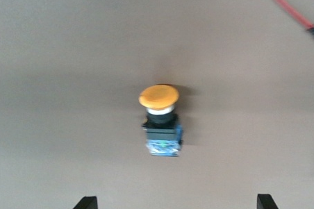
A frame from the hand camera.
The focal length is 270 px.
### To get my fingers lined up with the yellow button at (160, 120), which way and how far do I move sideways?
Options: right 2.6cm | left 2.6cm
left 2.6cm

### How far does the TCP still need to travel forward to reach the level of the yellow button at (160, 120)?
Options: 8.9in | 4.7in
4.7in

